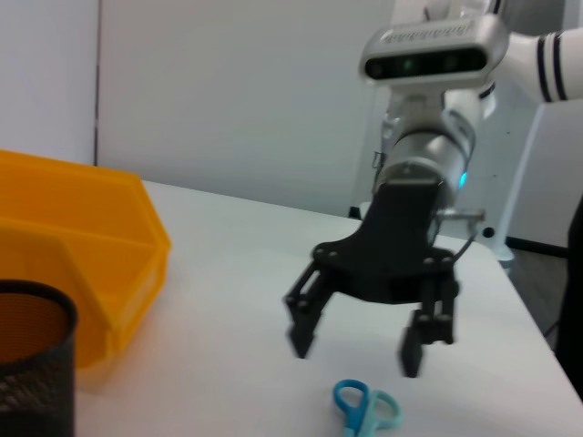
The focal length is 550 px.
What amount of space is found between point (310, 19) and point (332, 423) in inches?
21.82

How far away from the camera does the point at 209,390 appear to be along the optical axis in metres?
0.42

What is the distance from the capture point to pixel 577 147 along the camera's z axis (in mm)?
2696

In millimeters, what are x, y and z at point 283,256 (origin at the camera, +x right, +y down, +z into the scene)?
(-2, 42, 658)

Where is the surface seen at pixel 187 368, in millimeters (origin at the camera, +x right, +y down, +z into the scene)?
(-77, 117, 441)

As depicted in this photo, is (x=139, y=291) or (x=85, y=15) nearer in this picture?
(x=139, y=291)

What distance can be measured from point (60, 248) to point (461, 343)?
1.237ft

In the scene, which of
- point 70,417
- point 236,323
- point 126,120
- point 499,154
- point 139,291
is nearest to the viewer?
point 70,417

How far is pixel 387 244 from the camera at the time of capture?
1.160 ft

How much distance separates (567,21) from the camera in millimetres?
1811

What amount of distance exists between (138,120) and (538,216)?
2520 mm

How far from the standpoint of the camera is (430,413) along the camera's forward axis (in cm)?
43.7

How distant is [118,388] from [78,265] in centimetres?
10.6

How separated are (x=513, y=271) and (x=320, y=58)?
2221mm

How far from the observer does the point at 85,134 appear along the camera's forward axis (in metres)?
0.81

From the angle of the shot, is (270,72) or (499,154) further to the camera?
(499,154)

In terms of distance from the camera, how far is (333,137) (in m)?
0.83

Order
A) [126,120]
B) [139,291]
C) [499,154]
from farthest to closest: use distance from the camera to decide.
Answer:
[499,154], [126,120], [139,291]

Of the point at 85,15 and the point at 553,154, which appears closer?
the point at 85,15

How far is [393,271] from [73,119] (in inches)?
22.75

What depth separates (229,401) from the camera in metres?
0.41

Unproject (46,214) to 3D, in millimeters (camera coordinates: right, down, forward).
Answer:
(-211, -6, 495)

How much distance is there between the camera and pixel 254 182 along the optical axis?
860mm
